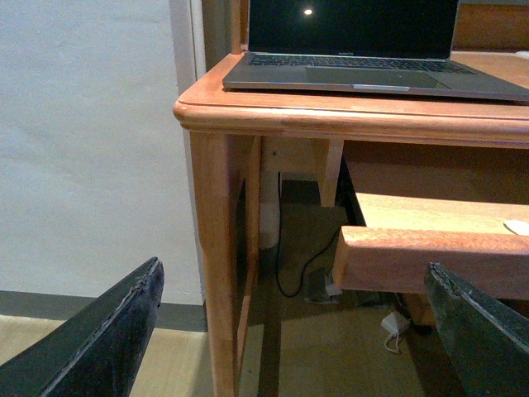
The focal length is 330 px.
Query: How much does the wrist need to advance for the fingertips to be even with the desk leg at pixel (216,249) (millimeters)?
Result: 235
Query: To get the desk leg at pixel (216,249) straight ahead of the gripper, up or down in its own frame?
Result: down
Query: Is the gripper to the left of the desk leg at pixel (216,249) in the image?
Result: Nope.
